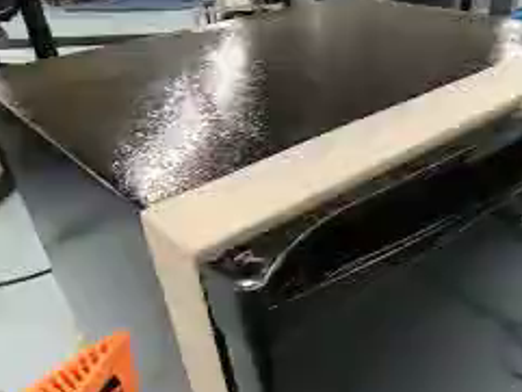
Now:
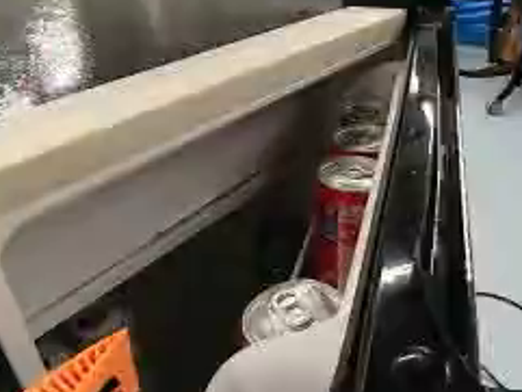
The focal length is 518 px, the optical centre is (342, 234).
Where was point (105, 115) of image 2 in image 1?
[367, 153]
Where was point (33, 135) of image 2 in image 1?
[308, 172]
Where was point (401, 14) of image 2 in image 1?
out of view
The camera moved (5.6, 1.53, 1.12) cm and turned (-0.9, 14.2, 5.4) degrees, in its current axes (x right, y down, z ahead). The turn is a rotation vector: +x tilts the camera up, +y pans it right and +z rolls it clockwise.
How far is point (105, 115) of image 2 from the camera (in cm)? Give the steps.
In image 1: (367, 153)
Lens distortion: small
Without the rotation = (367, 153) rotated by (0.9, -14.2, -5.4) degrees = (229, 147)
Disparity in x = 229 - 105 = 124 px
Pixels from centre = 229 - 342 = -113 px
Depth = (focal length * move right - pixels from centre * move ahead) / disparity = (518 * 5.6 - (-113) * 1.12) / 124 = (2900.8 - (-126.56)) / 124 = 3027.36 / 124 = 24.4 cm
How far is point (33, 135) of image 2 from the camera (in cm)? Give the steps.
In image 1: (308, 172)
Lens distortion: small
Without the rotation = (308, 172) rotated by (0.9, -14.2, -5.4) degrees = (168, 170)
Disparity in x = 168 - 33 = 135 px
Pixels from centre = 168 - 342 = -174 px
Depth = (focal length * move right - pixels from centre * move ahead) / disparity = (518 * 5.6 - (-174) * 1.12) / 135 = (2900.8 - (-194.88)) / 135 = 3095.68 / 135 = 22.9 cm
